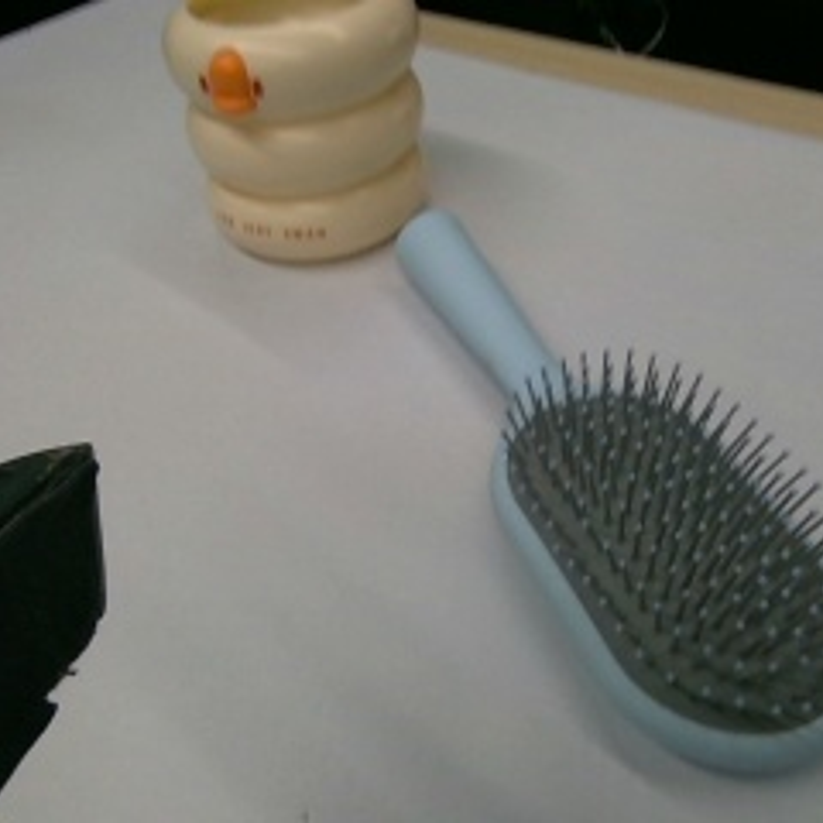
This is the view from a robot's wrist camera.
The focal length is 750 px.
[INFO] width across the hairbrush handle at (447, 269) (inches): 1.0
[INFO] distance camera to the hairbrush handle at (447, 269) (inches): 11.2
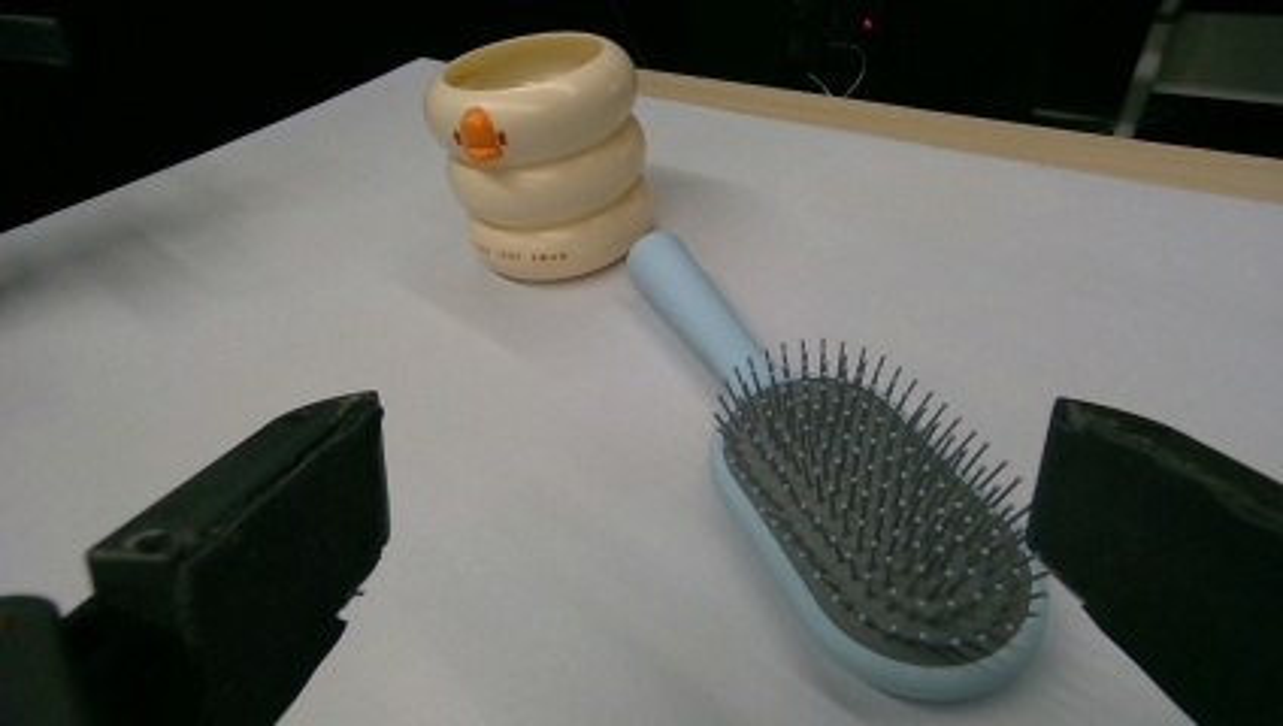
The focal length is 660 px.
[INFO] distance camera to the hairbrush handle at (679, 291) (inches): 11.4
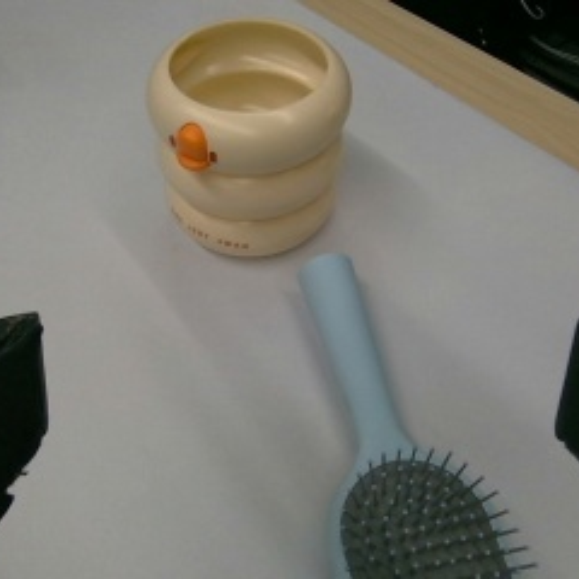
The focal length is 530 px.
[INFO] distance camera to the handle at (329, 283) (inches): 10.7
